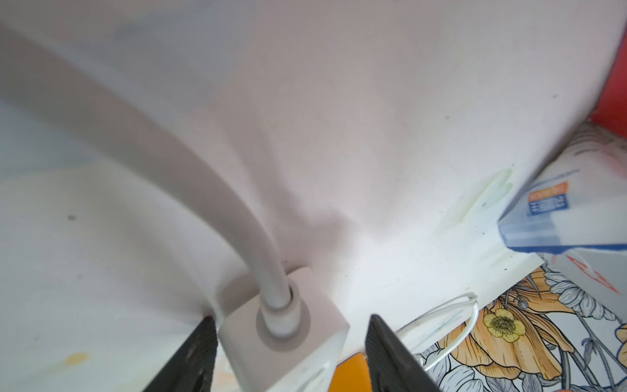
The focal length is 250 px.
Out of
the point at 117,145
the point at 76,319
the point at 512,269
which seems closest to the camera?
the point at 117,145

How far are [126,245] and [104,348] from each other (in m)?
0.047

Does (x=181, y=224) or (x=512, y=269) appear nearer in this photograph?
(x=181, y=224)

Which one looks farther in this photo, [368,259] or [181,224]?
[368,259]

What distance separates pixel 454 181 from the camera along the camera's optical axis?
0.116m

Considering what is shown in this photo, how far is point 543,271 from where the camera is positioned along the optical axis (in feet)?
1.815

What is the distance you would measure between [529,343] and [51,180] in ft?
2.408

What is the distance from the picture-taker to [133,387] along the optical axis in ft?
0.327

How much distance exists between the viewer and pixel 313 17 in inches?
1.80

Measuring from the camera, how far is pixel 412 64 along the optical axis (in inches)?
2.50

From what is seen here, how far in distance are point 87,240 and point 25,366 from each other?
51 millimetres

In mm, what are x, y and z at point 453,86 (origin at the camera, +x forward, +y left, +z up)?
(76, -41, 30)

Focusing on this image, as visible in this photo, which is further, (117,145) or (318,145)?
(318,145)

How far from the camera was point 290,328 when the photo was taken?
0.074 meters

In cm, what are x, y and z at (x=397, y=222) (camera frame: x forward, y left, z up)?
(11.6, -3.7, -1.1)

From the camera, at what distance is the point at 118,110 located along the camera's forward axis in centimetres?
4.0

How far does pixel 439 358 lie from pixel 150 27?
525mm

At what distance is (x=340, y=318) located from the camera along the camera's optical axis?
0.083 meters

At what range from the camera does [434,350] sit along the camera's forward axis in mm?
611

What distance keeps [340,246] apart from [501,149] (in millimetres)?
85

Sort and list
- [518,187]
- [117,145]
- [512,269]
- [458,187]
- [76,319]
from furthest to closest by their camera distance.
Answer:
[512,269] > [518,187] > [458,187] > [76,319] > [117,145]

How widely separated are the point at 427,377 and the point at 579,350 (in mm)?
655

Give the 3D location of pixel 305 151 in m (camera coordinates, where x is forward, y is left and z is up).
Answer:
(0.065, 0.003, 0.011)
